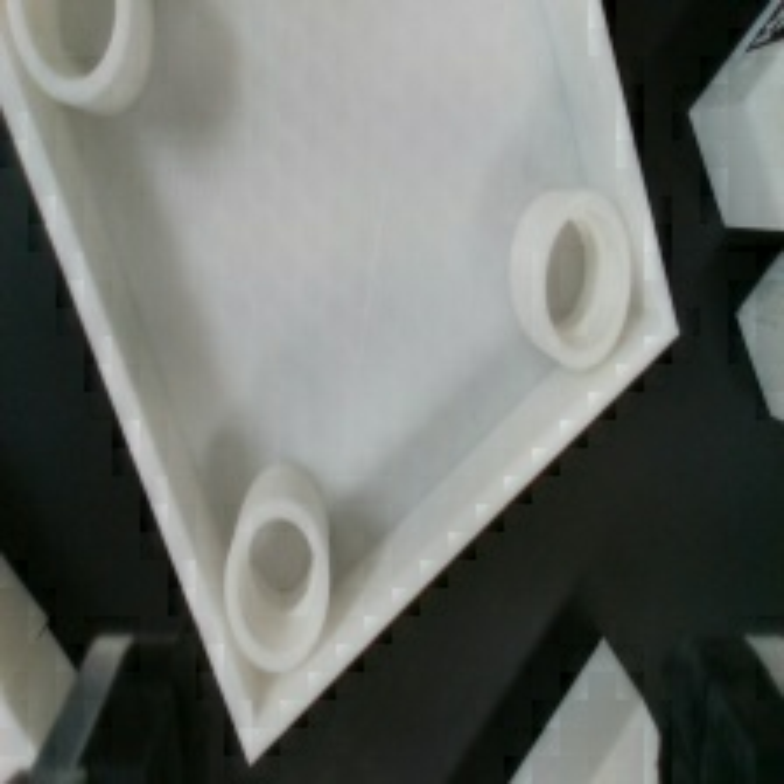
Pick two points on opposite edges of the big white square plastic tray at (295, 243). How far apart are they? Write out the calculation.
Real size ≈ 17.0 cm
Edges: (111, 386), (641, 186)
Size in the image = √((641 − 111)² + (386 − 186)²) = 566 px
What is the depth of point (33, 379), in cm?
18.8
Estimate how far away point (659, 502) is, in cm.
22.5
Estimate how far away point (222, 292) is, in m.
0.193
